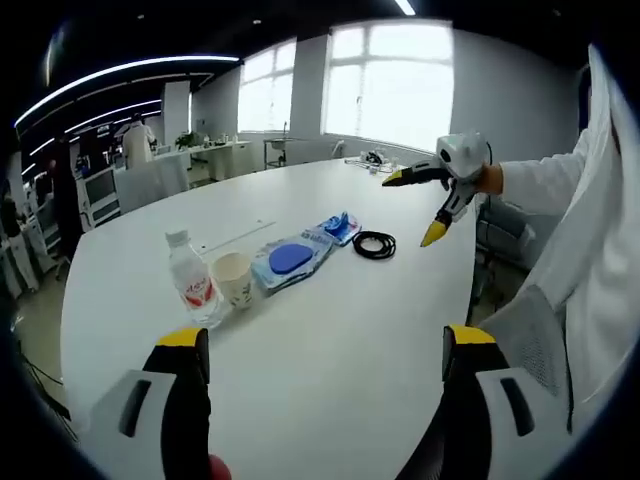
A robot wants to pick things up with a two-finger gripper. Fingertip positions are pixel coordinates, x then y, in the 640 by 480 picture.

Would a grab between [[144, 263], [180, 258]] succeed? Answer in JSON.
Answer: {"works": false, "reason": "finger_hits_object"}

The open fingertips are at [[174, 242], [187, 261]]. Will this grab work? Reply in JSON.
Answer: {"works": true}

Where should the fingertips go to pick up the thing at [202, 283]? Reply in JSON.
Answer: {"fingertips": [[161, 259], [202, 247]]}

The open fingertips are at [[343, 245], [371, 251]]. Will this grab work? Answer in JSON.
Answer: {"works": true}

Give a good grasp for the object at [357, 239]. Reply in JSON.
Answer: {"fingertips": [[377, 243], [400, 249]]}

